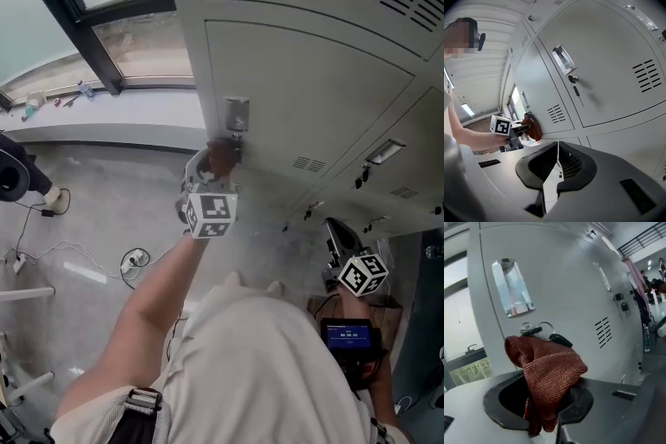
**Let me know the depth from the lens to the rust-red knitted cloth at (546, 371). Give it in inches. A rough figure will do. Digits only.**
3

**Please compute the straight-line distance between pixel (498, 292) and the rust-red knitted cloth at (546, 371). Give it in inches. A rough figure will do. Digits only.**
5

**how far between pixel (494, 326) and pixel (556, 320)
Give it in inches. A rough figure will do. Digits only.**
4

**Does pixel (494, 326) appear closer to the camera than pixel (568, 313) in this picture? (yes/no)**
yes

